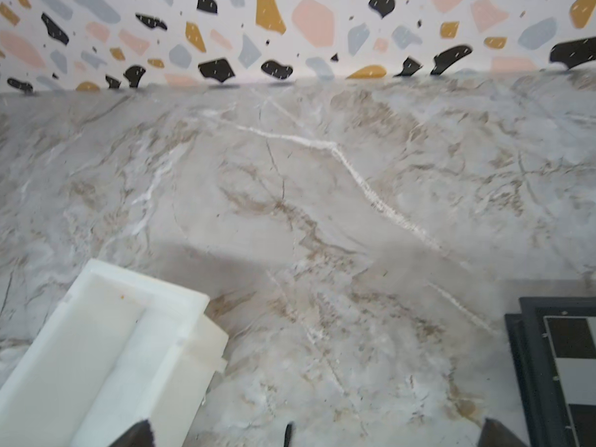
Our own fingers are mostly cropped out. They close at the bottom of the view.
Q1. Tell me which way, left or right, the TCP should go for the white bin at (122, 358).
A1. Left

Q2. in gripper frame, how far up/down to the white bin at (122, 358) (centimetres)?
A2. 14 centimetres down

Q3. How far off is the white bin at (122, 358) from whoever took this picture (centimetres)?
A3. 32 centimetres

